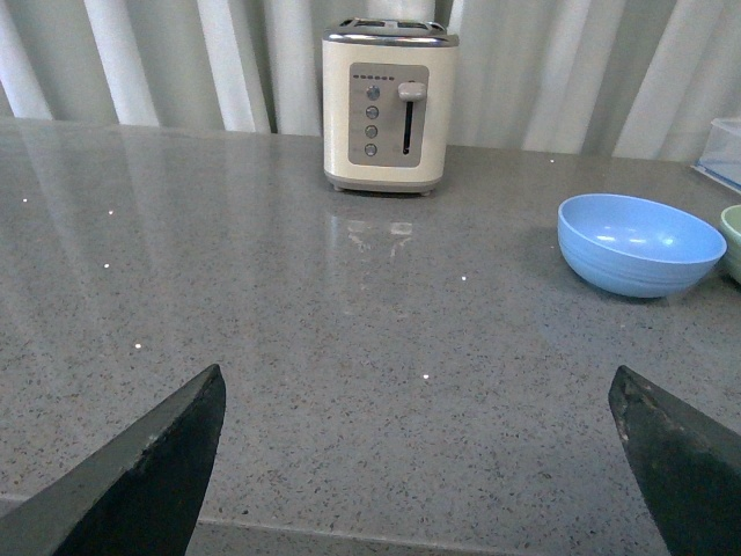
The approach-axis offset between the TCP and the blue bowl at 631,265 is 24 centimetres.
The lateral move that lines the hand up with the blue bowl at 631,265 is 20 centimetres right.
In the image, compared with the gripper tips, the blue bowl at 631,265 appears higher.
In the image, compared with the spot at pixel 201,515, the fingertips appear higher.
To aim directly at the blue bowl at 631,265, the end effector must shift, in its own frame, down.
